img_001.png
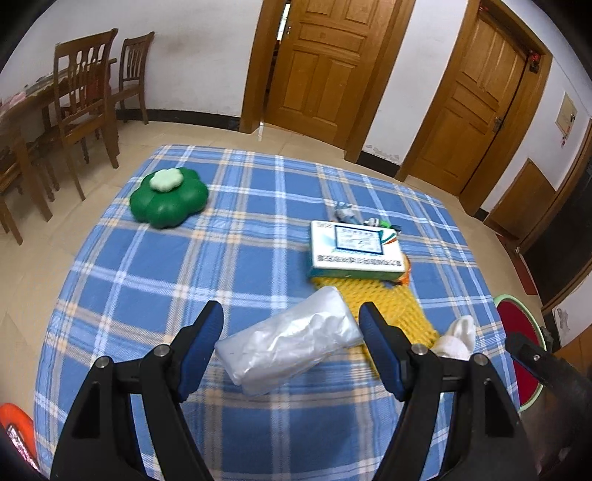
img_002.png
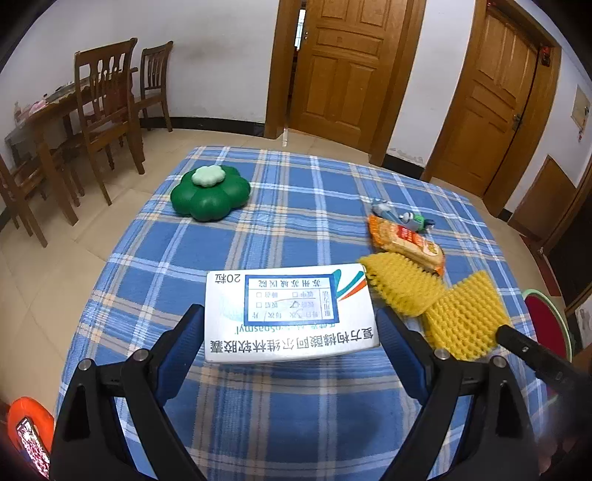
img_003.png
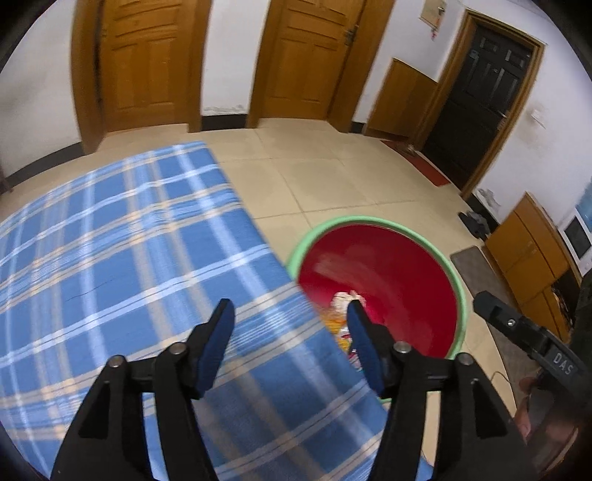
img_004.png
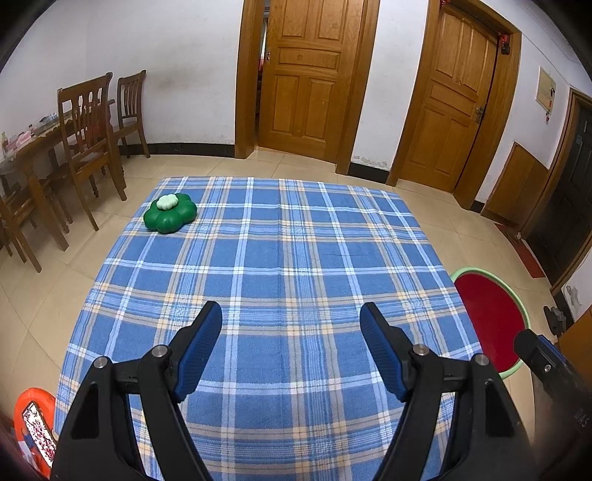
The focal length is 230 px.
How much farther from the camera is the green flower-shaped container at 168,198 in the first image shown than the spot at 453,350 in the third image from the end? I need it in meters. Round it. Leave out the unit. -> 0.08
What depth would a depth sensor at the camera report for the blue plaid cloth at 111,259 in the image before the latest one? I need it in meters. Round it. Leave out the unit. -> 0.17
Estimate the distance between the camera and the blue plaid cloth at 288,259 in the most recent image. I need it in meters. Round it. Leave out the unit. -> 0.32
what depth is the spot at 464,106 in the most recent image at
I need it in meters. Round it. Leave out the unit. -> 1.34
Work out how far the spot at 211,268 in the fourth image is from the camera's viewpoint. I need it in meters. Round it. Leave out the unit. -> 0.29
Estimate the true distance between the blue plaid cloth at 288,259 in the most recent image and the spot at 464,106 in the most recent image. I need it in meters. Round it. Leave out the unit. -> 2.28
